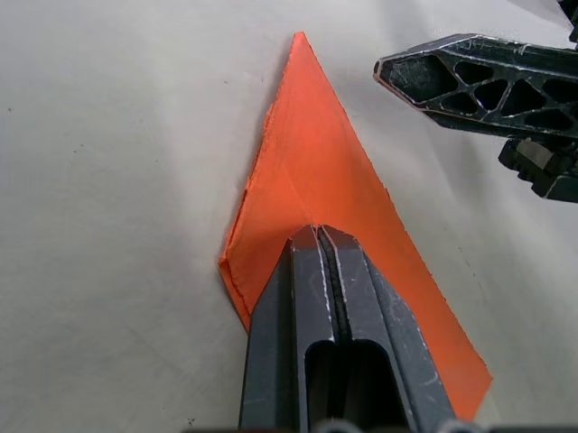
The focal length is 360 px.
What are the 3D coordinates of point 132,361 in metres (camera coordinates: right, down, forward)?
(-0.032, 0.030, 0.072)

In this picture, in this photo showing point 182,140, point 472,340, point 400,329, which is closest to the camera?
point 400,329

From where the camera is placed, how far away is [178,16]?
0.358 feet

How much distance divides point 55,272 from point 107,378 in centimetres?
2.3

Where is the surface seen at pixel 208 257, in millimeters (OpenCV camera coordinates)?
(-20, 10, 86)

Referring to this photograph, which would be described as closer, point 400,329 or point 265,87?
point 400,329

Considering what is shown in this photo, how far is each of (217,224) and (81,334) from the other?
1.45 inches

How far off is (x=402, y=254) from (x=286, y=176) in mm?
48

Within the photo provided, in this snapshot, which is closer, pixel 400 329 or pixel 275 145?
pixel 400 329

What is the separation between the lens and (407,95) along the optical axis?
114 mm

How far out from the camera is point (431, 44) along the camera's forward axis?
0.370 ft

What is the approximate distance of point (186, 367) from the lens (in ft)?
0.250

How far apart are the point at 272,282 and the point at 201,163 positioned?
0.040 meters

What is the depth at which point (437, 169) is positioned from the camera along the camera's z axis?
16.0 cm

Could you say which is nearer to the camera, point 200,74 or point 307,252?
point 307,252

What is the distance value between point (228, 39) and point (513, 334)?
6.03 inches

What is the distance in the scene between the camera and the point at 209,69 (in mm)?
108

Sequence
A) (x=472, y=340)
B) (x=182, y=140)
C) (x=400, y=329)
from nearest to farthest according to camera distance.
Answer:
(x=400, y=329) < (x=182, y=140) < (x=472, y=340)

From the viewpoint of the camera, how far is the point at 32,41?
0.083 meters

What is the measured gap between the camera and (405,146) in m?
0.153

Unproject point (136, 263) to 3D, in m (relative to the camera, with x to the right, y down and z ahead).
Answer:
(-0.034, 0.011, 0.078)

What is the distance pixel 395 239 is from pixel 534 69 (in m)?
0.066

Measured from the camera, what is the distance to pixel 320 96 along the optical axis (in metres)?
0.130
